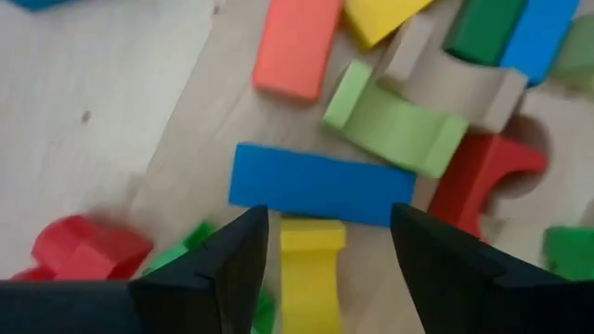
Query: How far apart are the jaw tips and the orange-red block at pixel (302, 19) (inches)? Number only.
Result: 3.3
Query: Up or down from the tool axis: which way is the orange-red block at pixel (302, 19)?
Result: up
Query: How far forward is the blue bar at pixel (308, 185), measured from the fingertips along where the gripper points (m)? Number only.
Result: 0.037
